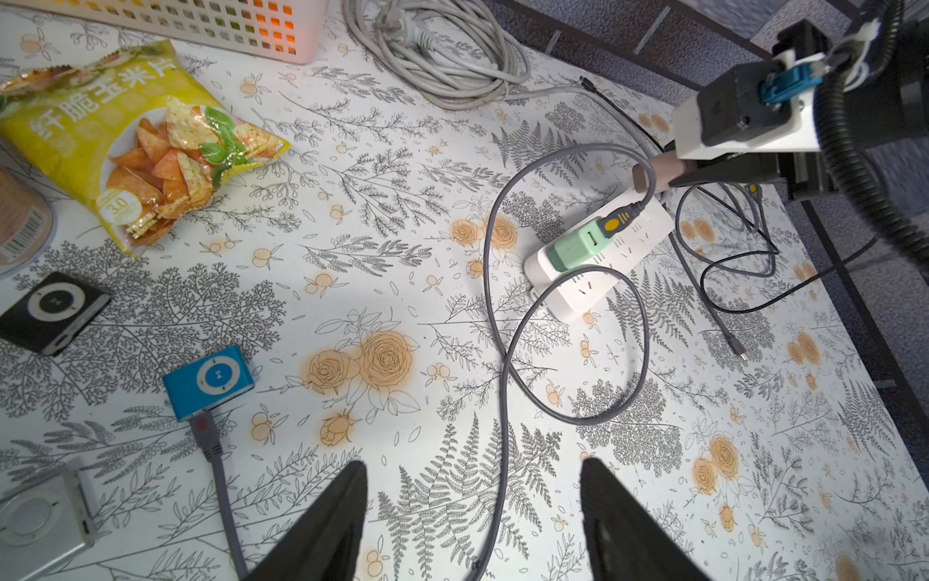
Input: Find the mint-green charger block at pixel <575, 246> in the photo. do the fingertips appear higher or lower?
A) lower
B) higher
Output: A) lower
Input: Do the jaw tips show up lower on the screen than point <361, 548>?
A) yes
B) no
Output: B) no
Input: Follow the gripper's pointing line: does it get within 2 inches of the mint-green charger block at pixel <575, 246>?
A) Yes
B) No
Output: B) No
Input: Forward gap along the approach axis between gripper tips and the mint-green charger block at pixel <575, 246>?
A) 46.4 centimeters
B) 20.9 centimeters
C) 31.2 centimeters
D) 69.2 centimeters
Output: B) 20.9 centimeters
